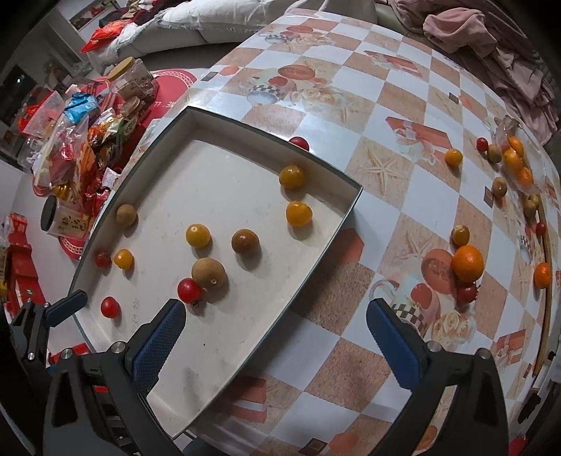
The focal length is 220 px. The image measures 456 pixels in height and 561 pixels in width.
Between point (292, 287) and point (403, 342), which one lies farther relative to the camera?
point (292, 287)

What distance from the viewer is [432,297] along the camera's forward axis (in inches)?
6.26

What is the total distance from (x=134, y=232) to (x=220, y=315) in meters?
0.136

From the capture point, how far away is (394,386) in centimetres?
14.7

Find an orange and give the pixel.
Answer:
(467, 263)

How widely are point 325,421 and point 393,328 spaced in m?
0.155

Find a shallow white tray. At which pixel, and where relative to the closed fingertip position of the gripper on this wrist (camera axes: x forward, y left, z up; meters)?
(217, 336), offset (0.042, 0.051, -0.049)

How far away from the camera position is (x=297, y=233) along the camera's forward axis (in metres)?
0.185

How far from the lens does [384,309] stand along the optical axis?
8.9 cm

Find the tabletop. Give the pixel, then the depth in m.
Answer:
(403, 224), 0.177 m

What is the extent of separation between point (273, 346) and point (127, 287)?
16.6 cm

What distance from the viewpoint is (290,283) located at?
6.92 inches

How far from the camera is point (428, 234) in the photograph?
171 mm

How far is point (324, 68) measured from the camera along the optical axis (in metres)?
0.229

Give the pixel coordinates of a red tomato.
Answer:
(466, 293)

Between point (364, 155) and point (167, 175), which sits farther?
point (167, 175)

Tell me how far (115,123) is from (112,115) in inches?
4.76

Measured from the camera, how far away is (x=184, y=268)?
188 millimetres

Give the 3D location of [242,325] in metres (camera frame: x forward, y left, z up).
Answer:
(0.171, 0.028, -0.073)

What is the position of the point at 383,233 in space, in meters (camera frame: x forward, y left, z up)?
(0.178, -0.098, 0.005)
